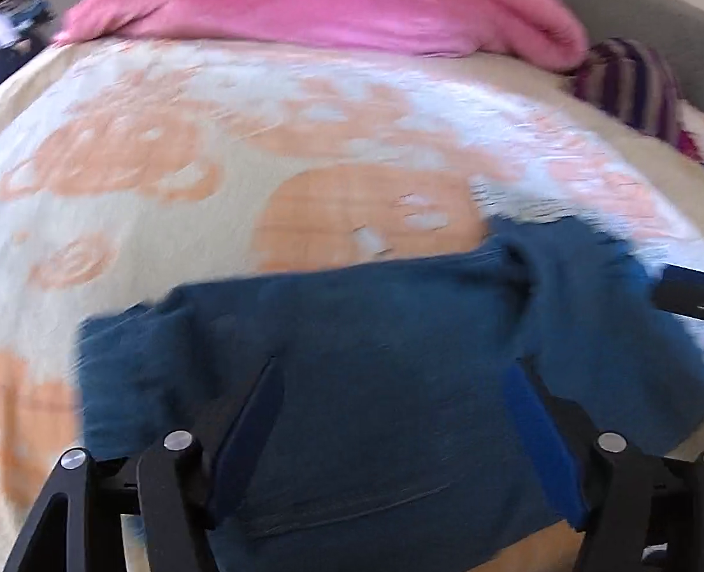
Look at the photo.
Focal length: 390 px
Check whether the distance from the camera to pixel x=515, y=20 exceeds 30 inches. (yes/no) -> Yes.
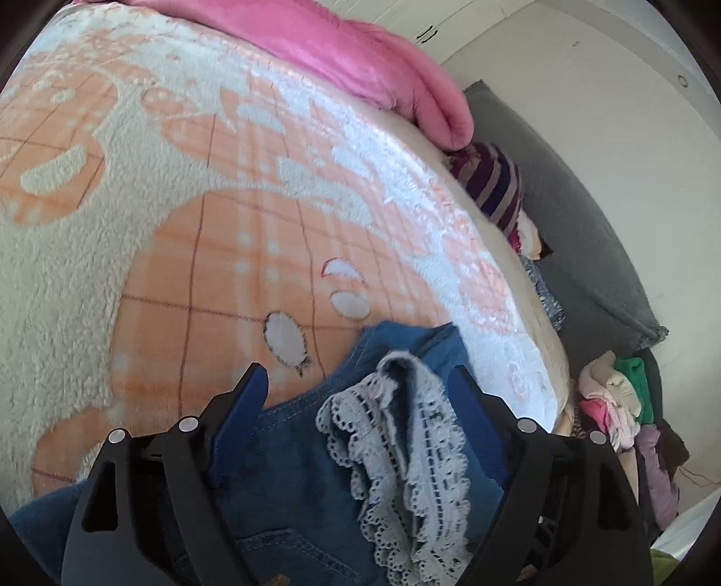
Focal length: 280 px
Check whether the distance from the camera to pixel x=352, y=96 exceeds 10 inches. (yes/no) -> Yes.
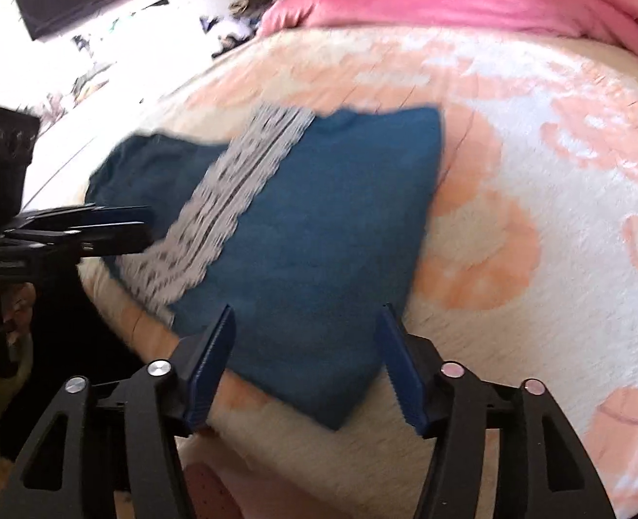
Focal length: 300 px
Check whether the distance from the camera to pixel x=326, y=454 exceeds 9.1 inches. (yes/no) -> No.
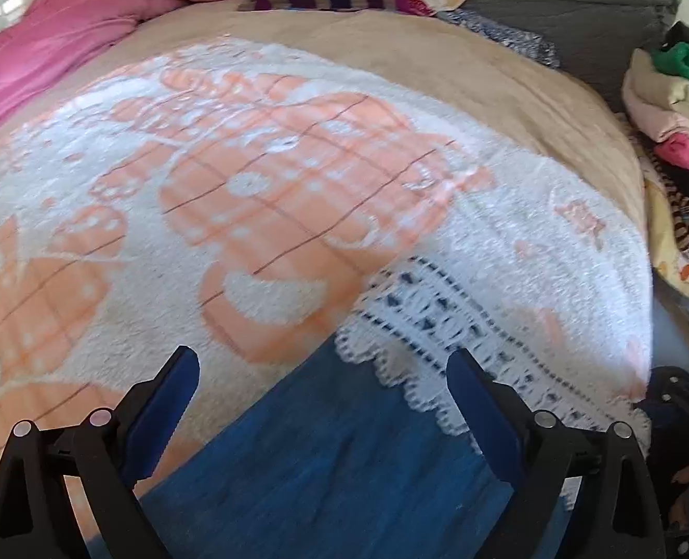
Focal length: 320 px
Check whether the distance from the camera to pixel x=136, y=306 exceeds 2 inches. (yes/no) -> Yes.
